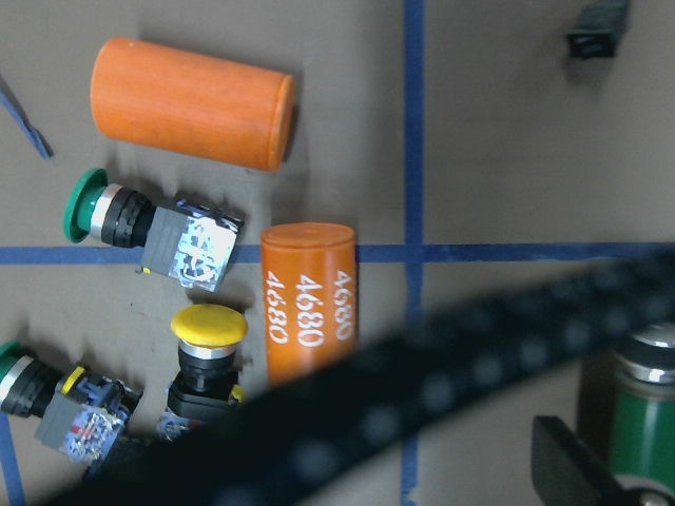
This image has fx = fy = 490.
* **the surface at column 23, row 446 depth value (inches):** 11.5
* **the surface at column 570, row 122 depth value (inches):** 9.9
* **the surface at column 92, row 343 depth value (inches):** 10.8
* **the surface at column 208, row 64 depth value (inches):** 8.2
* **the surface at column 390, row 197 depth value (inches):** 10.2
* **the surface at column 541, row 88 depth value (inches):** 9.7
